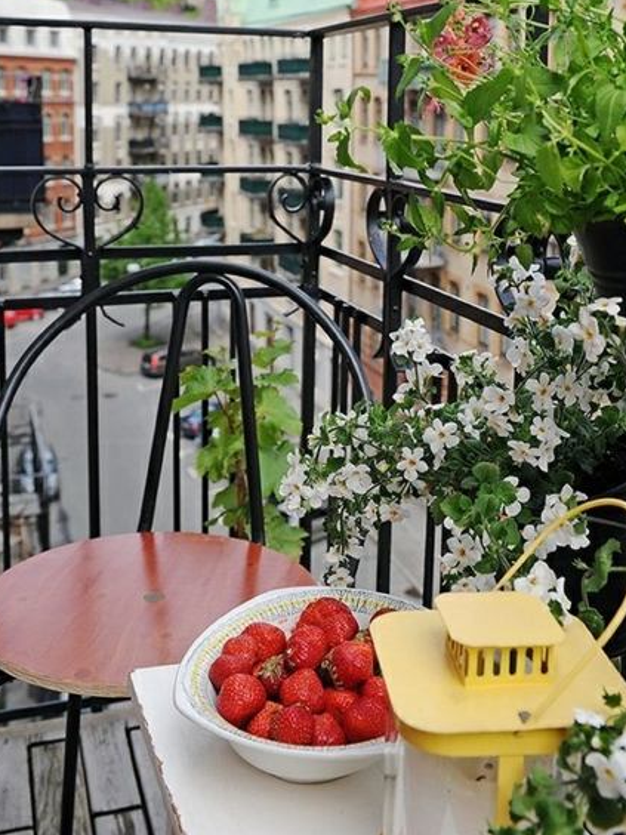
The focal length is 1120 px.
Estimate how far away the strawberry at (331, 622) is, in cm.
88.3
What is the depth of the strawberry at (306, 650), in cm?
83.7
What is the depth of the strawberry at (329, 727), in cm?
77.5
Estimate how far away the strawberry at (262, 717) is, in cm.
78.1
